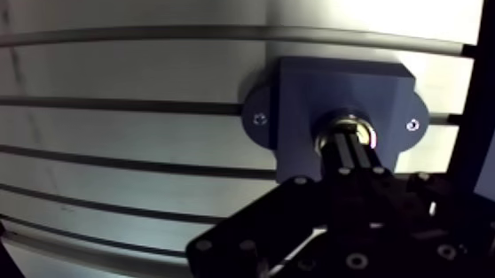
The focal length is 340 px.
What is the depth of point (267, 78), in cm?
20.4
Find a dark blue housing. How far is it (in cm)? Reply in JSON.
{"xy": [341, 87], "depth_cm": 18.0}
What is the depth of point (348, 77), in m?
0.178
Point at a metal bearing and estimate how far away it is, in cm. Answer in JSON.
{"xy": [346, 118], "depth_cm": 18.2}
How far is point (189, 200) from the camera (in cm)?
25.0
